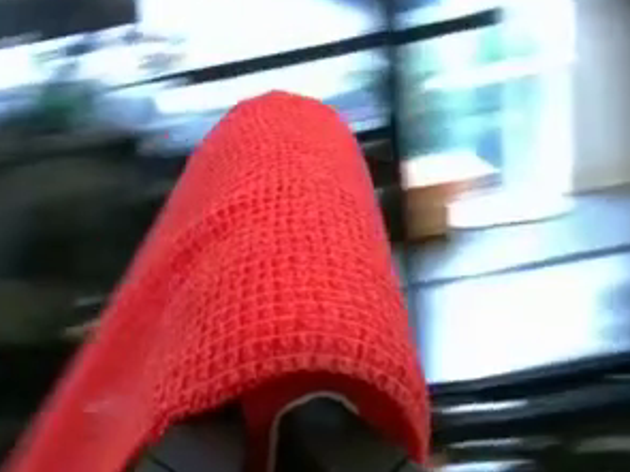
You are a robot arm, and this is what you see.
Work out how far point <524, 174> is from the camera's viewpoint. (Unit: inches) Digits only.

132.7

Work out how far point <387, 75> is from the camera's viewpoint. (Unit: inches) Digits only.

122.6

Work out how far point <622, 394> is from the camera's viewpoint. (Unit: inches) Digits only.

26.0

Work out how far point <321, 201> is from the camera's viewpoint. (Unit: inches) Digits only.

4.8

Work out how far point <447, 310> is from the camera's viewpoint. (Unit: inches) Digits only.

98.9

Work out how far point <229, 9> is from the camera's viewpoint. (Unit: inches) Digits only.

114.0

